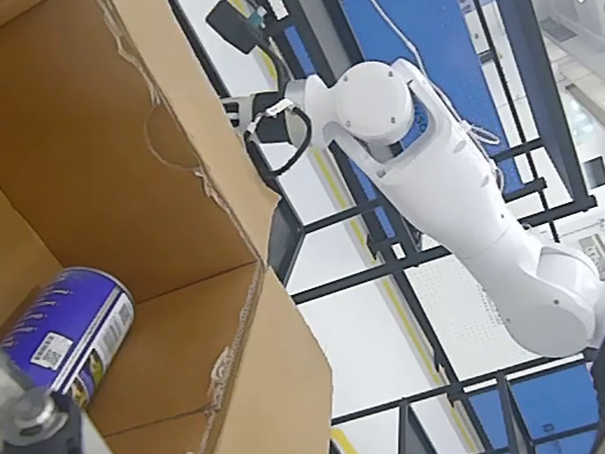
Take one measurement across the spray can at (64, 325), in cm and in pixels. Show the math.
Actual size ≈ 6.3 cm
Edges: (27, 304), (113, 353)
Apparent size = sqrt((113 - 27)^2 + (353 - 304)^2) = 99 px
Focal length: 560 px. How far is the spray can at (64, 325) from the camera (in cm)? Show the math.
Depth = focal length * actual size / apparent size = 560 * 6.3 / 99 = 35.6 cm
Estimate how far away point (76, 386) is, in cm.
32.6
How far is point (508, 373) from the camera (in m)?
1.776
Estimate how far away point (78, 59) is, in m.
0.346
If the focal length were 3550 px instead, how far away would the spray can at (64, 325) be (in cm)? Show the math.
Depth = focal length * actual size / apparent size = 3550 * 6.3 / 99 = 225.9 cm
